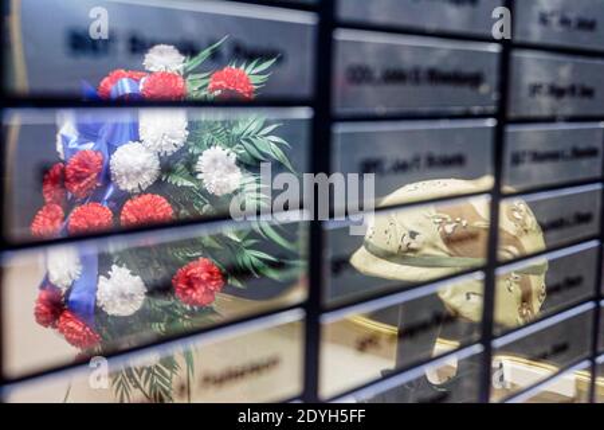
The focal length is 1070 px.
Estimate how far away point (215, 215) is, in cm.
179.7
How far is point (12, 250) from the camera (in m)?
1.588
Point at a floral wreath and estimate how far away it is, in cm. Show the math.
Location: (155, 194)
Opposite edges: (114, 390), (224, 38)
Size in the image = √((224 - 114)² + (390 - 38)²) = 369 px
Actual size ≈ 59.5 cm
Depth = focal length × actual size / size in the image = 1070 × 59.5 / 369 = 172.5 cm
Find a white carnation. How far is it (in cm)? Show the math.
Location: (120, 292)
Opposite edges: (109, 272), (132, 313)
Size in the image = √((132 - 109)² + (313 - 272)²) = 47 px
Actual size ≈ 7.6 cm
Depth = focal length × actual size / size in the image = 1070 × 7.6 / 47 = 173.0 cm
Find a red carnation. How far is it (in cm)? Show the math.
Location: (197, 282)
Opposite edges: (177, 296), (219, 269)
Size in the image = √((219 - 177)² + (296 - 269)²) = 50 px
Actual size ≈ 8.3 cm
Depth = focal length × actual size / size in the image = 1070 × 8.3 / 50 = 177.6 cm
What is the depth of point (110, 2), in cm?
164.2
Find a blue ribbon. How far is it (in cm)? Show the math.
Location: (105, 191)
Opposite edges: (81, 317), (118, 81)
Size in the image = √((118 - 81)² + (317 - 81)²) = 239 px
Actual size ≈ 37.5 cm
Depth = focal length × actual size / size in the image = 1070 × 37.5 / 239 = 167.9 cm
